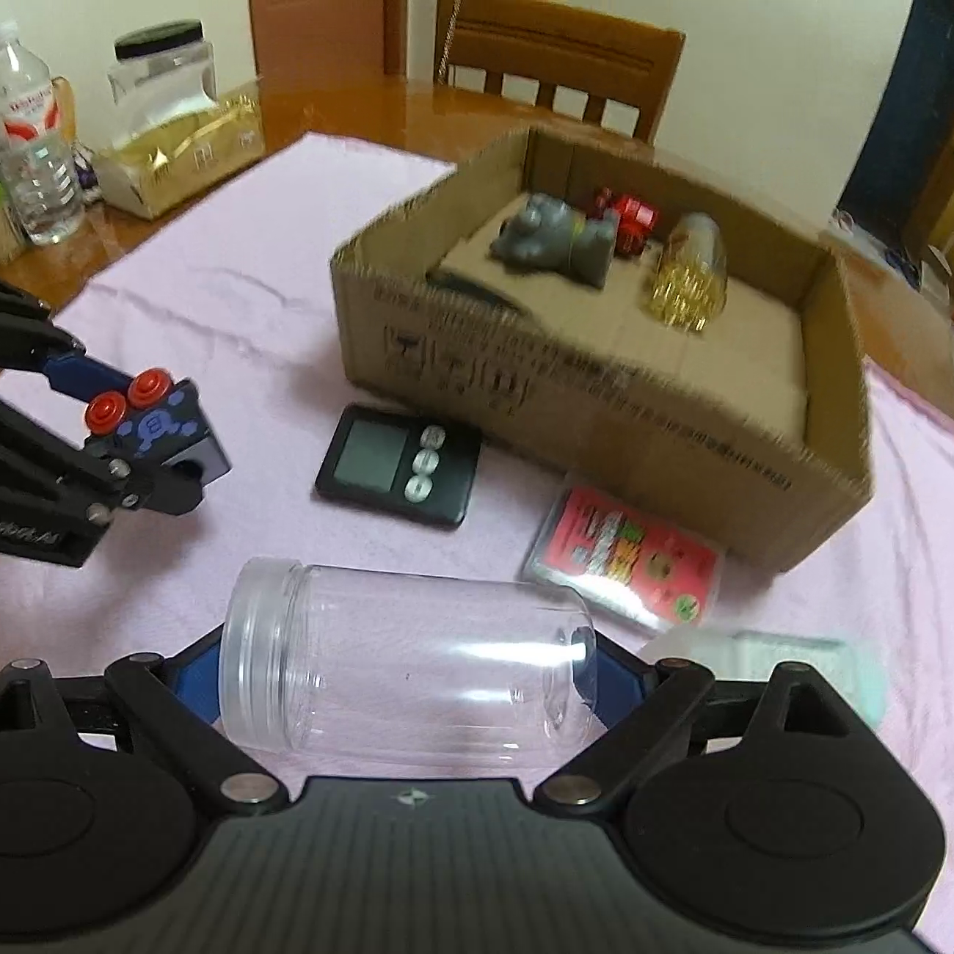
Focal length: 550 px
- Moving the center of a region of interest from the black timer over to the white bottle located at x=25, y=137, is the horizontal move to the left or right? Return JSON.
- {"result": "left"}
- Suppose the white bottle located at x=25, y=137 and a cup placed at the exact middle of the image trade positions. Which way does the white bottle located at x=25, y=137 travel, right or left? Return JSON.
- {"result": "right"}
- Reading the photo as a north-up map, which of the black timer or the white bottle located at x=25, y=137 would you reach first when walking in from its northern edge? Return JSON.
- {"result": "the white bottle"}
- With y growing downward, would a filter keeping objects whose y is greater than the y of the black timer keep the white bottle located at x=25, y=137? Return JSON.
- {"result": "no"}
